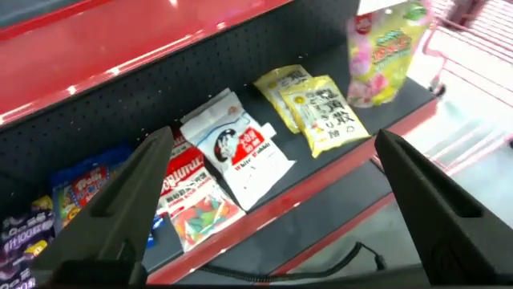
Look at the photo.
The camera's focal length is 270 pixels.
the yellow bag at pixel x=326, y=120 width (real) (inches): 4.9
